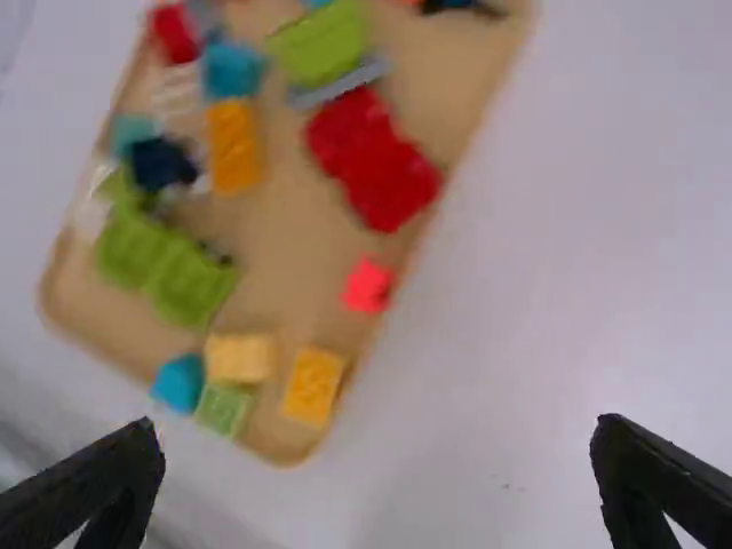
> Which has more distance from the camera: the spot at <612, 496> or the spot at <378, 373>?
The spot at <378, 373>
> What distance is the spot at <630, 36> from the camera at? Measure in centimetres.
28.5 cm
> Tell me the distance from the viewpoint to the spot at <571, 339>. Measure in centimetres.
29.6 cm
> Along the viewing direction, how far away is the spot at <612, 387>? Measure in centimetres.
29.1 cm
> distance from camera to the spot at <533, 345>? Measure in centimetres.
30.1 cm
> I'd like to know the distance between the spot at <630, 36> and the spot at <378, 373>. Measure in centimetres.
28.0 cm
